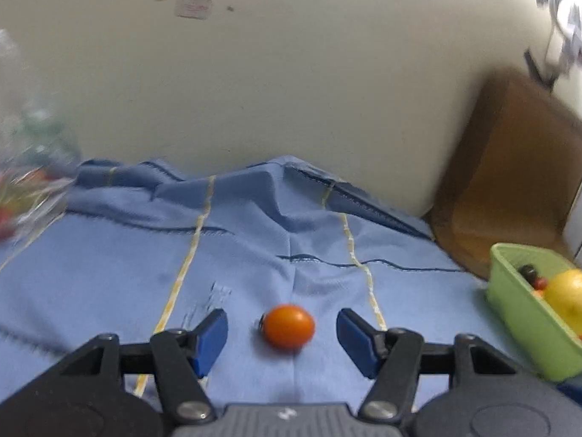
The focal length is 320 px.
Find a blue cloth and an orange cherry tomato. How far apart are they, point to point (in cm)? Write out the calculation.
Blue cloth: at (110, 273), depth ≈ 21.3 cm
Orange cherry tomato: at (289, 325), depth ≈ 18.2 cm
Offset in the image plane ≈ 13.8 cm
Depth offset = 21.3 − 18.2 = 3.1 cm
Distance = √(offset in the image plane² + depth offset²) = √(13.8² + 3.1²) = 14.1 cm
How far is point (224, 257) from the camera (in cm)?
25.7
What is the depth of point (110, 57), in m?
0.26
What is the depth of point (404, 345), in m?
0.09
